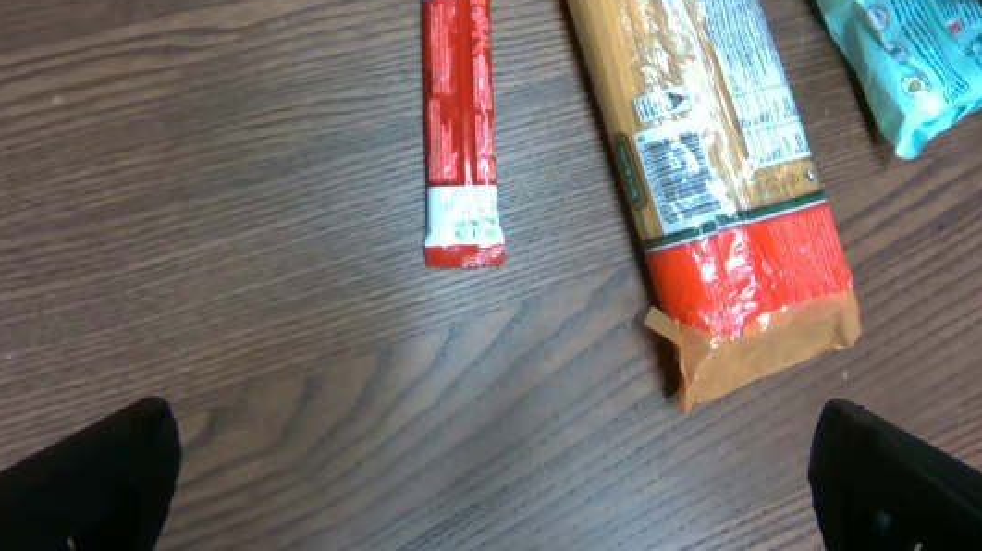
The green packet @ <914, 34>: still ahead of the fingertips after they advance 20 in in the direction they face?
No.

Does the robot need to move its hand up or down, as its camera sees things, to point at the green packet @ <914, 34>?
Up.

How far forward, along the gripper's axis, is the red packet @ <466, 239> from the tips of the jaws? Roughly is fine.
Approx. 6 in.

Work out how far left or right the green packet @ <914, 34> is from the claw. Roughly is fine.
Should be 8 in to the right.

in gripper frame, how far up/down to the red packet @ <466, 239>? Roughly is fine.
Move 2 in down.

